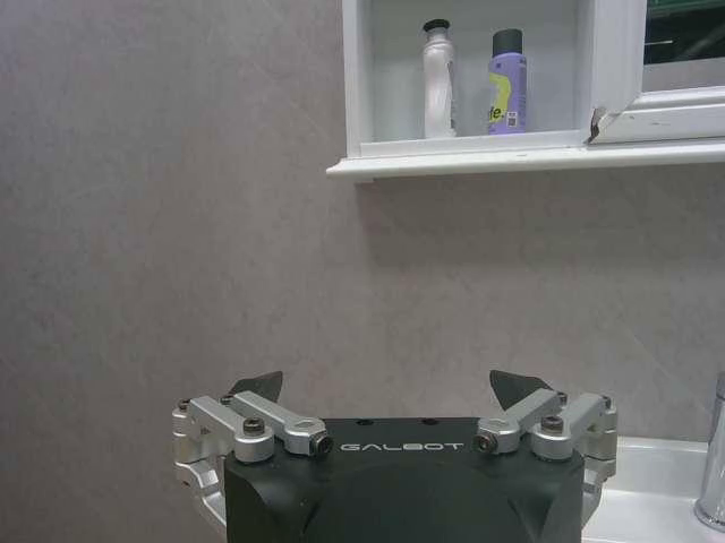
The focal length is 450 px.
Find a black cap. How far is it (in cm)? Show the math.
Pixel: (506, 40)
Opposite edges: (493, 42), (522, 42)
Size in pixels = 522 - 493 = 29 px
Real size ~ 3.3 cm
Distance from the camera = focal length * real size / size in pixels = 450 * 3.3 / 29 = 51.2 cm
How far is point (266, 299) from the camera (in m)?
0.708
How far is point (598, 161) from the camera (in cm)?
46.0
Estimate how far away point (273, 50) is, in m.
0.650
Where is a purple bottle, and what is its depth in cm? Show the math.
Pixel: (506, 68)
Opposite edges: (507, 133), (509, 29)
Size in pixels = sqrt((509 - 507)**2 + (133 - 29)**2) = 104 px
Real size ~ 12.0 cm
Distance from the camera = focal length * real size / size in pixels = 450 * 12.0 / 104 = 51.9 cm
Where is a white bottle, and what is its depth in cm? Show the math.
Pixel: (438, 53)
Opposite edges: (425, 78), (453, 78)
Size in pixels = 453 - 425 = 28 px
Real size ~ 3.5 cm
Distance from the camera = focal length * real size / size in pixels = 450 * 3.5 / 28 = 56.2 cm
